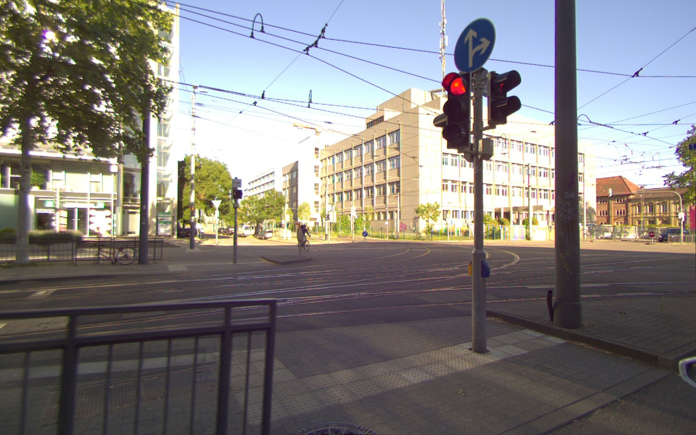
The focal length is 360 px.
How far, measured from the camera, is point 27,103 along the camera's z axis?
36.3 feet

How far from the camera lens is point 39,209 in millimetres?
31356

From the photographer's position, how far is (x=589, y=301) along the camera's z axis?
20.5 ft

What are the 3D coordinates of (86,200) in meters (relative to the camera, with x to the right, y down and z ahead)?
(-24.46, -1.78, 33.07)

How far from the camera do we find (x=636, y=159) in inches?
845

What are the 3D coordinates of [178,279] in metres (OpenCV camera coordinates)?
(-4.73, 1.56, 9.82)

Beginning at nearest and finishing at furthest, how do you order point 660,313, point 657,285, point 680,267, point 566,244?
point 566,244, point 660,313, point 657,285, point 680,267

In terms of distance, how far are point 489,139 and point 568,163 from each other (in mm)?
1511

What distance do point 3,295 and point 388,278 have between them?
28.5ft

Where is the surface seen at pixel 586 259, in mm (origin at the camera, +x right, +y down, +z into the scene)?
(10391, 1686, 15748)

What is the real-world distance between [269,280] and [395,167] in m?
59.2

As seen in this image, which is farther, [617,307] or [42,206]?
[42,206]

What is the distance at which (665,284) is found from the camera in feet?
29.5

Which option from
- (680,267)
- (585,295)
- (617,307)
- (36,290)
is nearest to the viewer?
(617,307)

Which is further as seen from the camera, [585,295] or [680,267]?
[680,267]

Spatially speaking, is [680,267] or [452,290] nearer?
[452,290]

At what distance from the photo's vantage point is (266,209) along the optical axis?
5236 cm

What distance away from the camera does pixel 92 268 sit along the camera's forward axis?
455 inches

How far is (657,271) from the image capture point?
11.4 meters

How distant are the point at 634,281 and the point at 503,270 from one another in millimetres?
3395

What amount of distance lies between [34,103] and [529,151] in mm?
83216

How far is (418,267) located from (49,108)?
14.4m

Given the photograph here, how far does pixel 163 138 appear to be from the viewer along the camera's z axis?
38.7 metres
